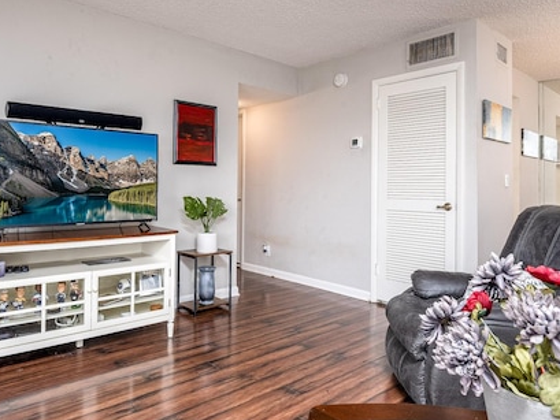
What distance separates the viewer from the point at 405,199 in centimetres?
391

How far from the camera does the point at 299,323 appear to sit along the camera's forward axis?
3405 millimetres

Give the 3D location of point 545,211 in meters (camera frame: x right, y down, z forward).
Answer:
(1.48, 0.00, 2.44)

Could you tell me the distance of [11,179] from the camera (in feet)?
7.93

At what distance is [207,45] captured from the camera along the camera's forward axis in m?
3.82

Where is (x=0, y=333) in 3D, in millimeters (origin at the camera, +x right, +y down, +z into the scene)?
(-1637, 720, 2249)

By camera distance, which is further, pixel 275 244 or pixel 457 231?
pixel 275 244

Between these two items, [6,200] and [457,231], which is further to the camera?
[457,231]

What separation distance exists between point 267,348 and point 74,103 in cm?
231

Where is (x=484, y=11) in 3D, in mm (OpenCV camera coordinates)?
(1582, -1563, 3311)

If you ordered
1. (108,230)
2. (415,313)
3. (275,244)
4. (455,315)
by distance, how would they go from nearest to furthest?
(455,315), (415,313), (108,230), (275,244)

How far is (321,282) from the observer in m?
4.62

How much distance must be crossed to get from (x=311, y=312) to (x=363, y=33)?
2.57 m

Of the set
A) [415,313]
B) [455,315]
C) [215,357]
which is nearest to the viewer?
[455,315]

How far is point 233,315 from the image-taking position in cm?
355

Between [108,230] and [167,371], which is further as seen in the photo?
[108,230]

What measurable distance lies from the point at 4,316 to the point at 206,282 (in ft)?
5.41

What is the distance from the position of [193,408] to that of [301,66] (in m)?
3.85

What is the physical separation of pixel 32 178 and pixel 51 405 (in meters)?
1.39

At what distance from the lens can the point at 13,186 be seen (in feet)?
7.96

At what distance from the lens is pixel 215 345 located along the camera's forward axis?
285cm

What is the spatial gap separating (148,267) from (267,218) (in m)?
2.58

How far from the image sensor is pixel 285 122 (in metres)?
4.97
